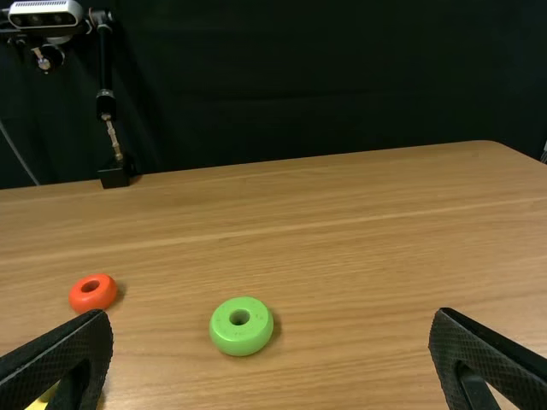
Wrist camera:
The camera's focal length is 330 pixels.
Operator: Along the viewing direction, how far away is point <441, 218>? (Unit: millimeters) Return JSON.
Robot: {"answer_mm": 415}
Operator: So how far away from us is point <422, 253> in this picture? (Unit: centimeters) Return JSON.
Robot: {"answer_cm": 35.9}
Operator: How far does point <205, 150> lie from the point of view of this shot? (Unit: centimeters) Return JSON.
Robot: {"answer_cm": 73.4}
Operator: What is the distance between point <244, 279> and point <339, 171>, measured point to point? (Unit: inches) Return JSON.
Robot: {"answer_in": 11.5}
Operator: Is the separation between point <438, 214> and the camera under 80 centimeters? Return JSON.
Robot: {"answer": true}
